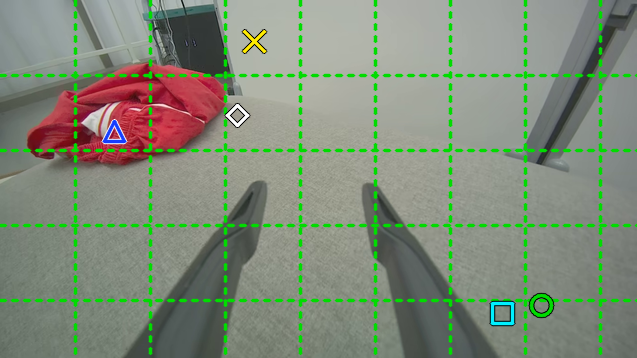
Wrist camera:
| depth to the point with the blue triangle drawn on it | 29 cm |
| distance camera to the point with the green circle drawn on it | 13 cm |
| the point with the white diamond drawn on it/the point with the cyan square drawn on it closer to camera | the point with the cyan square drawn on it |
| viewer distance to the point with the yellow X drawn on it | 83 cm |
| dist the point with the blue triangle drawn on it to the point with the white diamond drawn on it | 17 cm |
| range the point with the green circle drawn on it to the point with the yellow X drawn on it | 94 cm |
